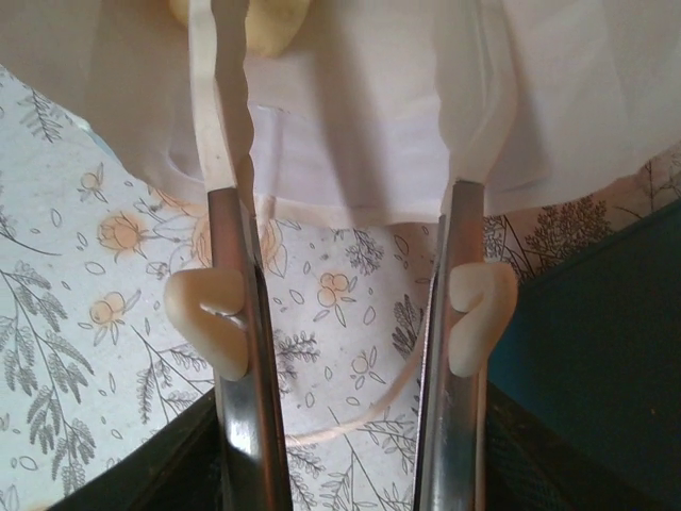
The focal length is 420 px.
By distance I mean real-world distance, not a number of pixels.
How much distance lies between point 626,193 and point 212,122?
219 millimetres

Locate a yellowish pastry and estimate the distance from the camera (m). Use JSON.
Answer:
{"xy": [271, 28], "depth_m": 0.166}

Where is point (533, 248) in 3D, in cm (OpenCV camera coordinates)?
(9.8, -0.6, 21.0)

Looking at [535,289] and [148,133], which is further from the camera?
[535,289]

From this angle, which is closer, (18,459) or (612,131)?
(612,131)

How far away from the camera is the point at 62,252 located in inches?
7.69

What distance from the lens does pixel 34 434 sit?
18.9 centimetres

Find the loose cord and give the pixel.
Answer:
(353, 424)

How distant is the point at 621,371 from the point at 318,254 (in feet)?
0.53

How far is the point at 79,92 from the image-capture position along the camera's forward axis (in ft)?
0.35

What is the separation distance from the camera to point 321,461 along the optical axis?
0.20 meters

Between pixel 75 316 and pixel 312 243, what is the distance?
4.61 inches

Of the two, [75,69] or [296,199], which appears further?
[296,199]

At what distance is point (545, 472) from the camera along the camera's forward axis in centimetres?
6.1

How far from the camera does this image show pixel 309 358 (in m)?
0.20

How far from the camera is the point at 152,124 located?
133 mm

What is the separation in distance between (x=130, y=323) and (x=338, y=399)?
0.11 metres

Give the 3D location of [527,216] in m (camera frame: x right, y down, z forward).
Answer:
(0.095, -0.022, 0.211)

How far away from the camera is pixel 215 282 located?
0.07 meters
